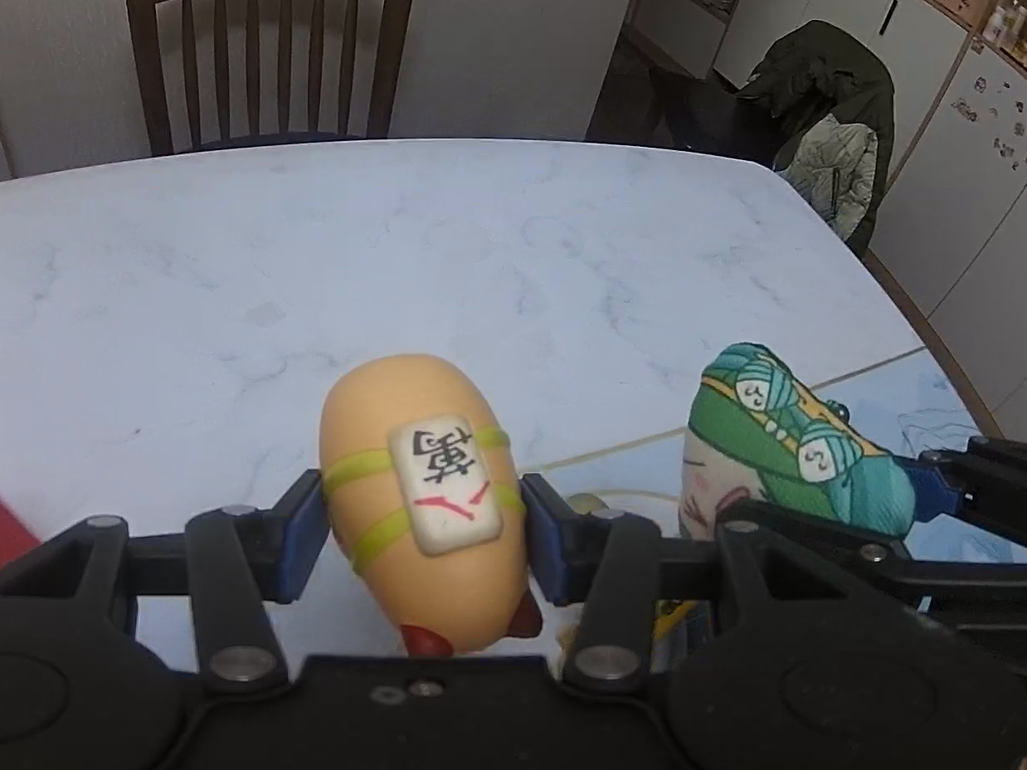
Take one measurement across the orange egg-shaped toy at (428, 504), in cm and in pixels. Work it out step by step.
True span ≈ 4.3 cm
Opposite edges: (332, 525), (517, 485)
Apparent span = √((517 - 332)² + (525 - 485)²) = 189 px
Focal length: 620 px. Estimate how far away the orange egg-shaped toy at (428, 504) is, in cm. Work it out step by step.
Depth = focal length · true span / apparent span = 620 · 4.3 / 189 = 14.1 cm
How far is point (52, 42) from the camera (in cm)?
82.3
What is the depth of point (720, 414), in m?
0.168
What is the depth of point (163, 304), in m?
0.347
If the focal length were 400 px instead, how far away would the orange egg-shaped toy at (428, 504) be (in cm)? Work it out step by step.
Depth = focal length · true span / apparent span = 400 · 4.3 / 189 = 9.1 cm
